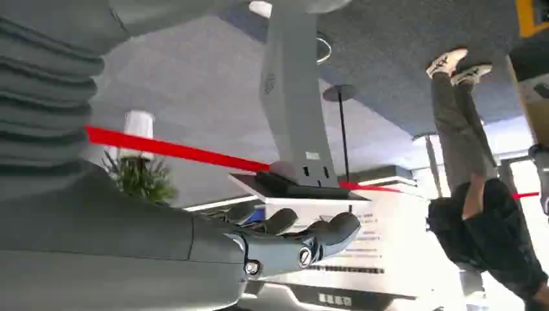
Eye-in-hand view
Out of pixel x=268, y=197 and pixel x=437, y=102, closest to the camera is pixel x=268, y=197.
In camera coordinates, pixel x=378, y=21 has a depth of 1.5 m.
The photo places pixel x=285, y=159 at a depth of 1.0 m.
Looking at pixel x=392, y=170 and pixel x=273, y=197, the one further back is pixel x=392, y=170.
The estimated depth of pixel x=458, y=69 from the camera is 2.0 m.
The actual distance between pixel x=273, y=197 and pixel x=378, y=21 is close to 1.3 m.
